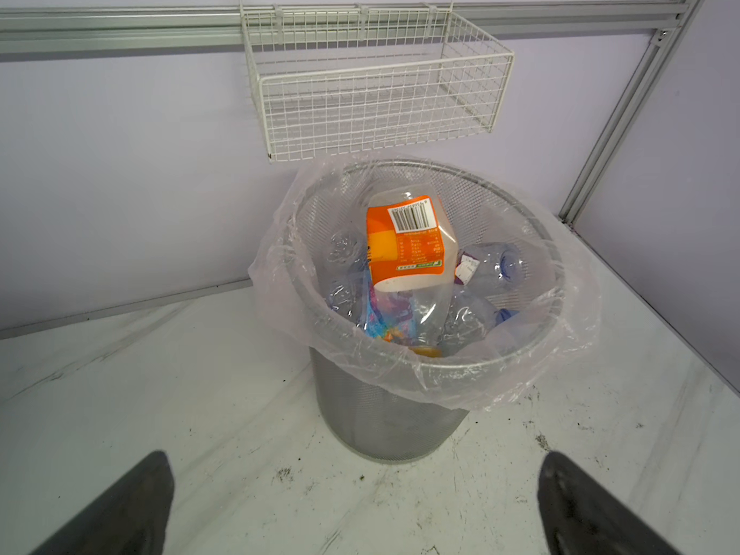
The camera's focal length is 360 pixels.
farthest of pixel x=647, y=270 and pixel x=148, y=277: Pixel x=647, y=270.
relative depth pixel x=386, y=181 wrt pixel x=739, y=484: -0.072 metres.
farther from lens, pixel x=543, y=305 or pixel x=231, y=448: Pixel x=231, y=448.
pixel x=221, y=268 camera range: 0.650 metres.
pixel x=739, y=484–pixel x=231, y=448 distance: 0.682 metres.
